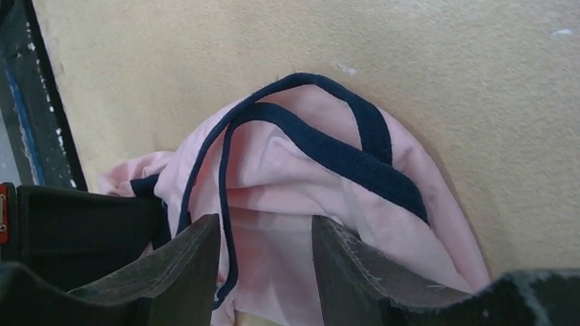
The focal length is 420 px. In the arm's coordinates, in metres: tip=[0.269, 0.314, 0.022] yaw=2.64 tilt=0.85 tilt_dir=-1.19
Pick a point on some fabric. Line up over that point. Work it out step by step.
Fabric: pixel (301, 154)
Spot straight below the gripper: (282, 211)
Gap right in the image ≈ 0.009 m
Gap up in the image ≈ 0.025 m
Image right, in the arm's axes = (cos(yaw), sin(yaw)) = (cos(2.64), sin(2.64)) = (-0.877, 0.481)
Image up, in the arm's axes = (-sin(yaw), cos(yaw)) = (-0.481, -0.877)
Move = gap right × image right + gap up × image up = 0.009 × (-0.877, 0.481) + 0.025 × (-0.481, -0.877) = (-0.020, -0.018) m
Goal = tip + move = (0.269, 0.314) + (-0.020, -0.018) = (0.249, 0.296) m
Length of the move = √((-0.020)² + (-0.018)²) = 0.027 m
Lined up before moving (within 0.02 m)? 0.027 ≥ 0.02, so no
